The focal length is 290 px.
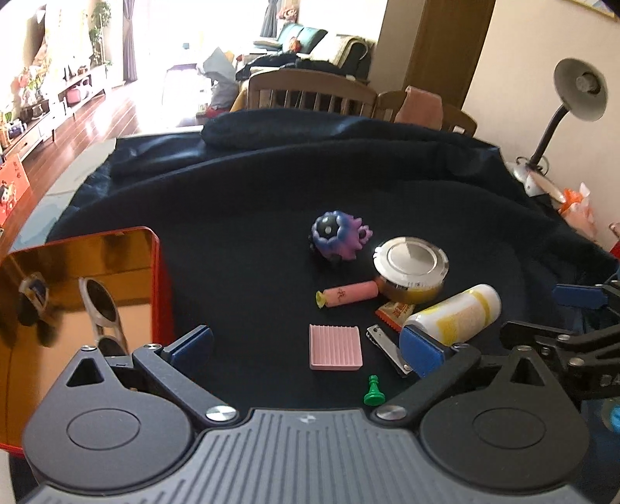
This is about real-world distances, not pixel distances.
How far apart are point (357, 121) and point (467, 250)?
0.896 feet

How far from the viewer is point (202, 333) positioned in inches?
4.80

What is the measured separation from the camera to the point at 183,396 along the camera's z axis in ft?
0.211

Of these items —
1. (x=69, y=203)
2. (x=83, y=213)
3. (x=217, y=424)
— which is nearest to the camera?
(x=217, y=424)

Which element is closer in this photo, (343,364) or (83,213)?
(343,364)

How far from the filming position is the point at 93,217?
27.2cm

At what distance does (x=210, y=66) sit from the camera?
1856 millimetres

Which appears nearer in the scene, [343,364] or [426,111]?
[343,364]

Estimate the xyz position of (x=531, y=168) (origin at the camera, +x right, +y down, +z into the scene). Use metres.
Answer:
(0.626, -0.250, 0.600)

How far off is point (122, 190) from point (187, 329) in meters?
0.190

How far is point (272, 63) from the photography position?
180.5 centimetres

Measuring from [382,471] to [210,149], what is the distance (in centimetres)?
47.0

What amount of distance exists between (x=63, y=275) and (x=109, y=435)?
261mm

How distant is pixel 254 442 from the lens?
4.9 centimetres

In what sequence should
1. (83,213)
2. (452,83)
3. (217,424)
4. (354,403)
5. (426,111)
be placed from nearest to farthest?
(217,424) → (354,403) → (83,213) → (426,111) → (452,83)

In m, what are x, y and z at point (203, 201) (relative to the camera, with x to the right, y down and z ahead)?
(-0.121, -0.067, 0.323)

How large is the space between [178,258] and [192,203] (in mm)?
75

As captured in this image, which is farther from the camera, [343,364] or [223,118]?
[223,118]

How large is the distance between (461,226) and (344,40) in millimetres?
1934

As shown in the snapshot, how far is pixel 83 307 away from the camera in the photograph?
0.734ft

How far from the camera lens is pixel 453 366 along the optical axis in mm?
77

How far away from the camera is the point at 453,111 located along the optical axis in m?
0.925

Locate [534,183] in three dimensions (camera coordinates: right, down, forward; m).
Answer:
(0.489, -0.162, 0.465)
